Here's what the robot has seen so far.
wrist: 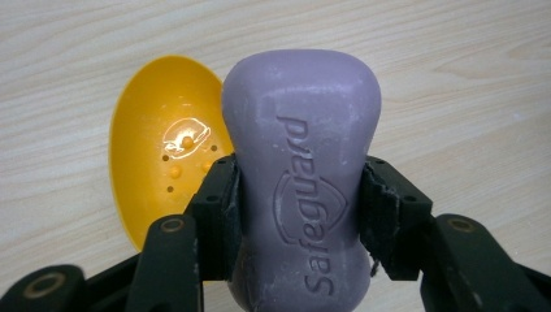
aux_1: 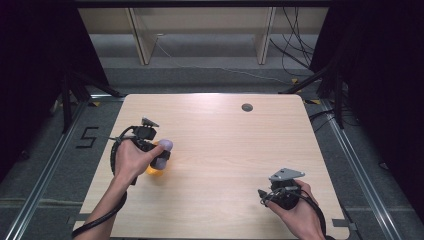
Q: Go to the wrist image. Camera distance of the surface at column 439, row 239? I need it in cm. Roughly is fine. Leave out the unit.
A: 6
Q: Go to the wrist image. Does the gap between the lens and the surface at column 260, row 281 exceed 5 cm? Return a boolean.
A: True
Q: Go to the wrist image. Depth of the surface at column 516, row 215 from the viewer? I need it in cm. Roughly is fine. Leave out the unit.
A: 25
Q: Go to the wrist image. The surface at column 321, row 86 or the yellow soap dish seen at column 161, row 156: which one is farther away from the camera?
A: yellow soap dish seen at column 161, row 156
